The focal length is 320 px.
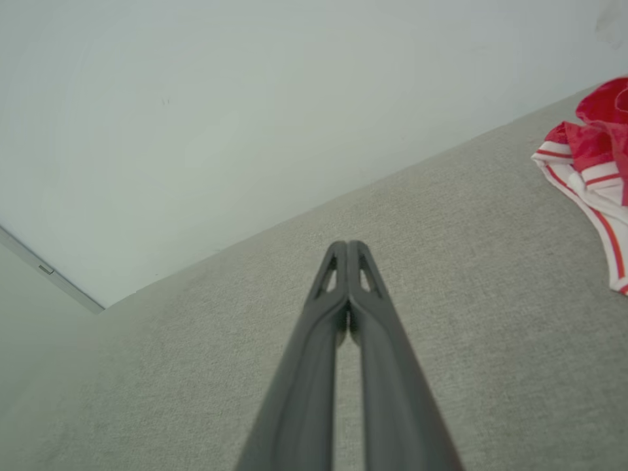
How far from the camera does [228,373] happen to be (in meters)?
0.287

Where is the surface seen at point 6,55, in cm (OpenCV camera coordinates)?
(-58.4, -34.2, 62.1)

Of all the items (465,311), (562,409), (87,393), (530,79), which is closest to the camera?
(562,409)

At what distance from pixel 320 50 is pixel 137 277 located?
0.775m

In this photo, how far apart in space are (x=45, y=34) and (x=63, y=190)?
1.126 feet

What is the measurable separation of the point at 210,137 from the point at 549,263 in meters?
0.630

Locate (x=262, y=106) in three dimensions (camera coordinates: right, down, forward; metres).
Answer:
(-0.096, -0.243, 0.613)

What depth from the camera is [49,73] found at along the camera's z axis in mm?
634

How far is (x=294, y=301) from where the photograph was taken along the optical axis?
31.3cm

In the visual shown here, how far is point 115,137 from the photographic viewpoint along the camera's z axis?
2.283 feet

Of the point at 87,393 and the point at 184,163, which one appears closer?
the point at 87,393

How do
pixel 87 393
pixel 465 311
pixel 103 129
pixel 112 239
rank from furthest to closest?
pixel 112 239 > pixel 103 129 > pixel 87 393 > pixel 465 311

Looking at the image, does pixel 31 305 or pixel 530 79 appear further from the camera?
pixel 31 305

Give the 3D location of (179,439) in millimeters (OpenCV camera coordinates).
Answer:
(-106, 161, 261)

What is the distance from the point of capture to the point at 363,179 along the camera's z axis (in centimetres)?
65.8

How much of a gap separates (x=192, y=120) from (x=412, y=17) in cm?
44.3

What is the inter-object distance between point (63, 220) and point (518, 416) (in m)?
1.029

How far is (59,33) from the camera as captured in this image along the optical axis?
23.16 inches

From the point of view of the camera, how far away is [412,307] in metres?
0.229

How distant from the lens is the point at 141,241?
0.856 metres

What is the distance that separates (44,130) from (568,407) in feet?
3.107

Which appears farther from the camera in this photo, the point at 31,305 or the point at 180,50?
the point at 31,305

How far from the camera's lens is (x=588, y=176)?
0.210 m
